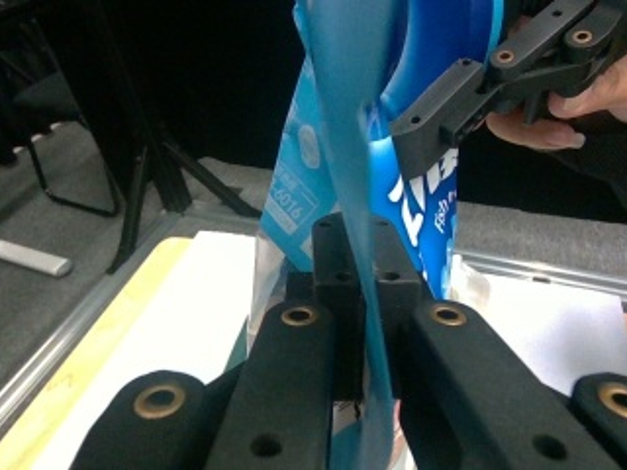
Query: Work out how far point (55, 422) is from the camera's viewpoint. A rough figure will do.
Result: 41 cm
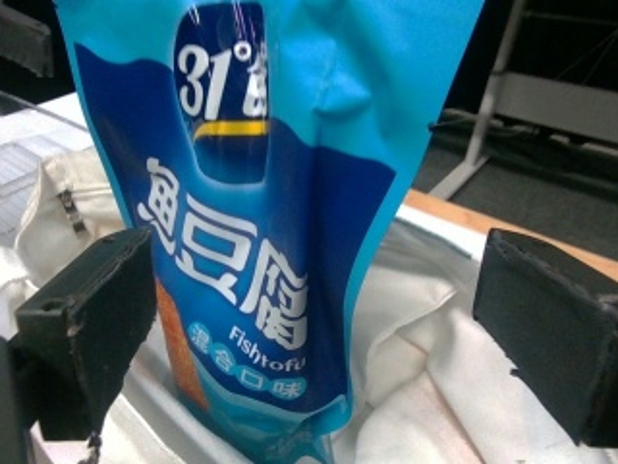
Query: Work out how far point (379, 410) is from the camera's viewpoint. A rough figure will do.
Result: 24 cm
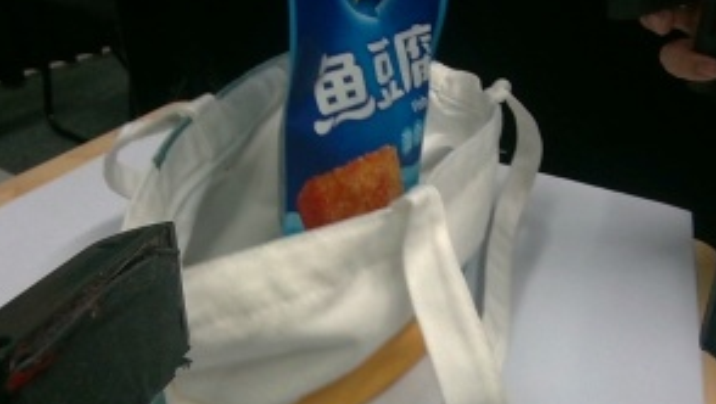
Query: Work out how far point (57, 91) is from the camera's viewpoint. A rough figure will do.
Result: 212 cm
